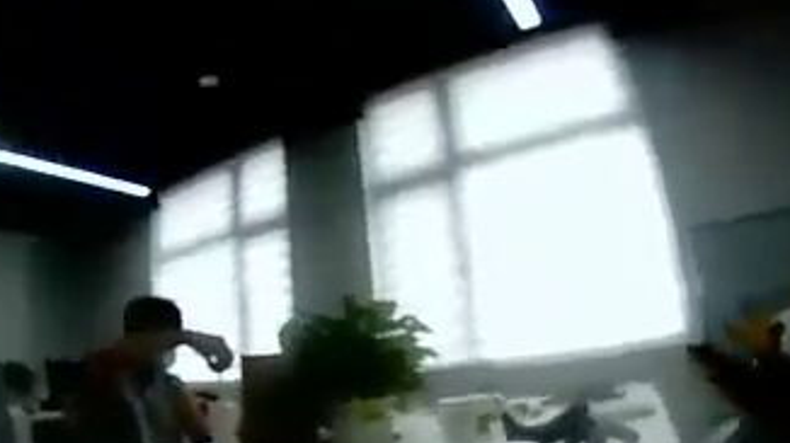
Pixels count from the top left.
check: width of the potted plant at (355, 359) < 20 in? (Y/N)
Y

